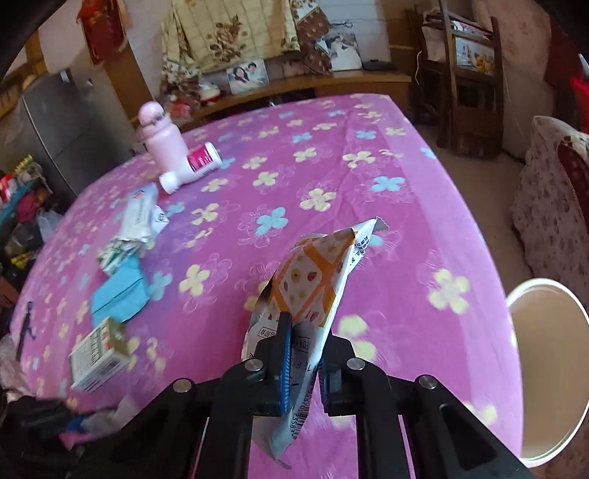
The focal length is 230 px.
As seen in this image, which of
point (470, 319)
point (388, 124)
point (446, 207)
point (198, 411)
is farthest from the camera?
point (388, 124)

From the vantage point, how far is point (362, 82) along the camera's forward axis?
1.04m

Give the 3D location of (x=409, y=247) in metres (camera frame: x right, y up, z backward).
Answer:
(0.102, -0.005, -0.190)

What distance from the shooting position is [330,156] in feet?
1.07

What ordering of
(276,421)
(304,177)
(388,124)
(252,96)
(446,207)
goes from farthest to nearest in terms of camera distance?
1. (252,96)
2. (388,124)
3. (304,177)
4. (446,207)
5. (276,421)

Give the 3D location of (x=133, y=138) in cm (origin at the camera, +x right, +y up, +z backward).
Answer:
(-148.6, 97.3, -164.2)

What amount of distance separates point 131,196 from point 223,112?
1.31 meters

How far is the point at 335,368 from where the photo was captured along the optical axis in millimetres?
71

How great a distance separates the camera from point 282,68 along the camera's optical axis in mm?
1261

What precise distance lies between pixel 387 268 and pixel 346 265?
103 millimetres

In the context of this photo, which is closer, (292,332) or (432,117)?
(292,332)

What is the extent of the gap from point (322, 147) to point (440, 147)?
1.17 metres

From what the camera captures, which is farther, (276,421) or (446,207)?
(446,207)

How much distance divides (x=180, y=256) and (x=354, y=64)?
5.087 ft

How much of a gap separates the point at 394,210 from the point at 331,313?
0.17 metres

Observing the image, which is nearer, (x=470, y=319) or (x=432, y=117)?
(x=470, y=319)

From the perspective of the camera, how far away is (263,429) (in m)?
0.08

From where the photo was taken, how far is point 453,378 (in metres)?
0.11

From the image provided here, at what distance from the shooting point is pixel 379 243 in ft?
0.66

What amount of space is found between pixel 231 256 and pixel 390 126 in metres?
0.36

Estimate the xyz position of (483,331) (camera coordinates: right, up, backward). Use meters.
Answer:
(0.143, -0.065, -0.122)

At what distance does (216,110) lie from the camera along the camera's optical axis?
1.22 metres

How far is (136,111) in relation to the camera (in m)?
1.43
